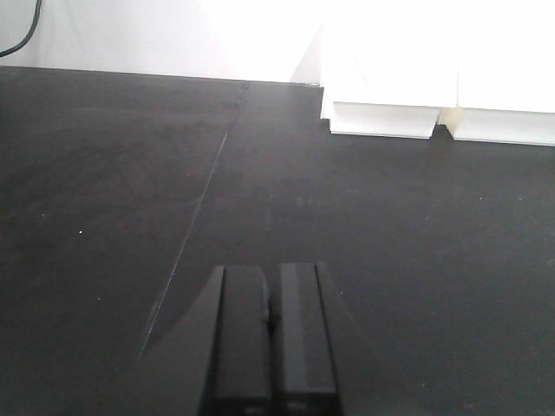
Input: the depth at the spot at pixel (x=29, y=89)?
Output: 68.1 cm
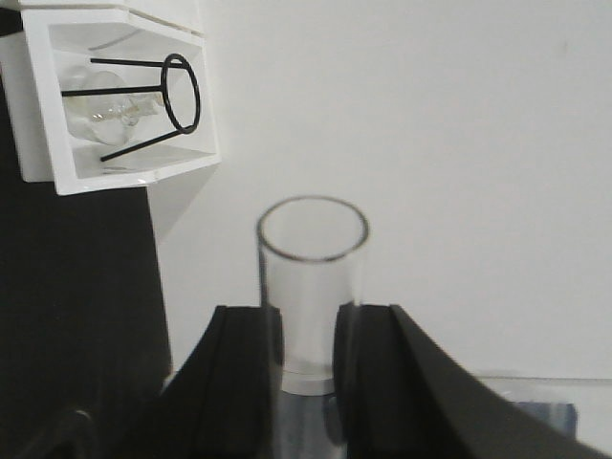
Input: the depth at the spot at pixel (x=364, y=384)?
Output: 8.6 cm
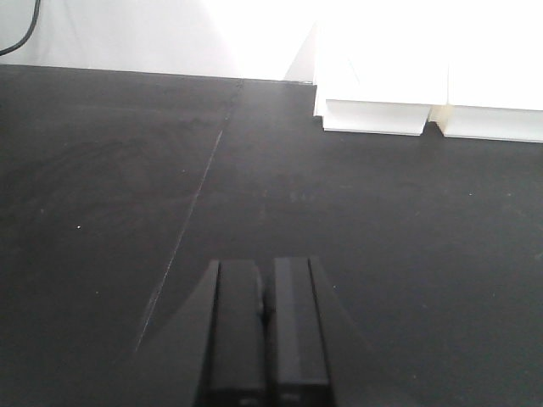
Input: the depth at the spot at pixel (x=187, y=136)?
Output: 54.7 cm
